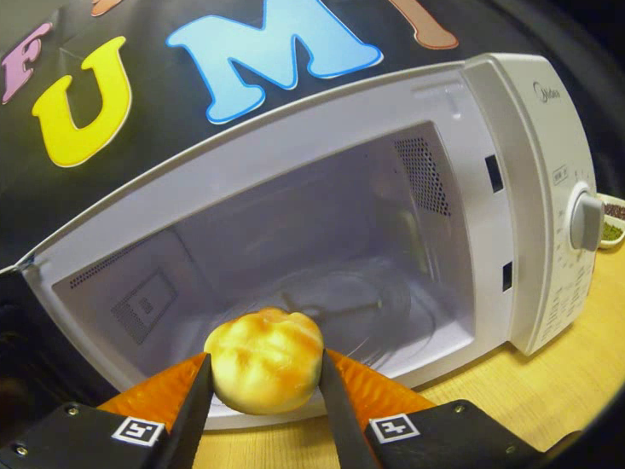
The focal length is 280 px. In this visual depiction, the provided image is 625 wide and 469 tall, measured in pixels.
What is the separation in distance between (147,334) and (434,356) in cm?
23.8

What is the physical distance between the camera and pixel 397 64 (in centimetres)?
41.8

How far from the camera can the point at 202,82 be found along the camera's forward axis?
0.401 m

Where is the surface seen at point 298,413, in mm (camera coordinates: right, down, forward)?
(-5, 165, 182)

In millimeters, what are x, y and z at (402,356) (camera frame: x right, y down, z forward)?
(75, 108, 194)

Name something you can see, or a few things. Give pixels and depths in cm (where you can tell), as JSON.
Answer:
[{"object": "bun", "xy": [264, 361], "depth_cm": 11.7}, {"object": "microwave", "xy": [516, 183]}, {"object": "glass turntable", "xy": [371, 303]}, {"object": "round white dial", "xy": [586, 221]}, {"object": "desk", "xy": [602, 336]}]

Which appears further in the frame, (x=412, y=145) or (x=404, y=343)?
(x=404, y=343)

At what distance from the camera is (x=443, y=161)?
141mm

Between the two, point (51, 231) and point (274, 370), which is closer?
point (274, 370)

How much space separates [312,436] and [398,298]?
6.73 inches

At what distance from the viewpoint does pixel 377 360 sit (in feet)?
0.655

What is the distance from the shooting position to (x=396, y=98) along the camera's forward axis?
4.71 inches

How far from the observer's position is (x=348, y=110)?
0.393ft

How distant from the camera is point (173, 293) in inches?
11.04

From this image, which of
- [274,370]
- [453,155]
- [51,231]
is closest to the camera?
[274,370]

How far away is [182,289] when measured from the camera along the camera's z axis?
0.307 m

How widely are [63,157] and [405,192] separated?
2.098ft

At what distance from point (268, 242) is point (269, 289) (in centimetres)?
7.6
